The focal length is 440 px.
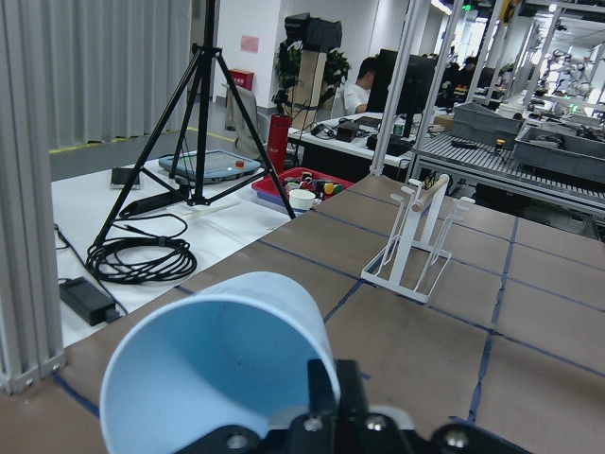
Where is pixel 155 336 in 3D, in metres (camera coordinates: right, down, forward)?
(-0.055, 0.039, 0.161)

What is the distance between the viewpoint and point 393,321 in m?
0.73

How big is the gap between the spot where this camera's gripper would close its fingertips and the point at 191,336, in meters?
0.07

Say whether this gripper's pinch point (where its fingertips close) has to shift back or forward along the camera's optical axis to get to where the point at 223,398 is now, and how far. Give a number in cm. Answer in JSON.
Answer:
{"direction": "forward", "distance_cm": 2.7}

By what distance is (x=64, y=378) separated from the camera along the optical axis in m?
0.51

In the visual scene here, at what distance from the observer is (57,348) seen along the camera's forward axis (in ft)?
1.65

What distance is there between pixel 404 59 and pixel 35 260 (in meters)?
1.15

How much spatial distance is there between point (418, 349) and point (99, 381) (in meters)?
0.44

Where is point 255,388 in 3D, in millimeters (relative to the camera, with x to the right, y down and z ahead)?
(-22, 72, 199)

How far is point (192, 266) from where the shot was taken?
35.91 inches

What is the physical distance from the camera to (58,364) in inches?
19.99

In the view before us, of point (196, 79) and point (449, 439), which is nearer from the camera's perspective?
point (449, 439)

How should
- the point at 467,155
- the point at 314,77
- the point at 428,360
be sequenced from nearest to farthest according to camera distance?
the point at 428,360 < the point at 467,155 < the point at 314,77

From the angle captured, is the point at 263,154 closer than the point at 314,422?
No

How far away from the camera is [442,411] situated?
0.56m

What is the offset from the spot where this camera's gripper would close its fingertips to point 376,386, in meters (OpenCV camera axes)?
(0.083, 0.152, 0.422)

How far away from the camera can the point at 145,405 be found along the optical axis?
0.16m

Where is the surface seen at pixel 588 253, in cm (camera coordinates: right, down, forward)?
(74.3, 6.6, 114.6)

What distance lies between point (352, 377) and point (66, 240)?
956 mm

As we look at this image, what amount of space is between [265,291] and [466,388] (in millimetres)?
544

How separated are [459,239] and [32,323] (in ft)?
3.07

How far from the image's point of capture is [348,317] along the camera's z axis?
715mm

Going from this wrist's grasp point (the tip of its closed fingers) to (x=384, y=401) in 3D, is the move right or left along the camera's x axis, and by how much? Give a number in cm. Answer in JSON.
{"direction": "right", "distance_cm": 8.9}

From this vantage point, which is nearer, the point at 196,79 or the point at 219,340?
the point at 219,340

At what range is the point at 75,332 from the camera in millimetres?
690

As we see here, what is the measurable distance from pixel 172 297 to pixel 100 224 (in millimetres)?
452

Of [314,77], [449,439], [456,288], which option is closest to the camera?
[449,439]
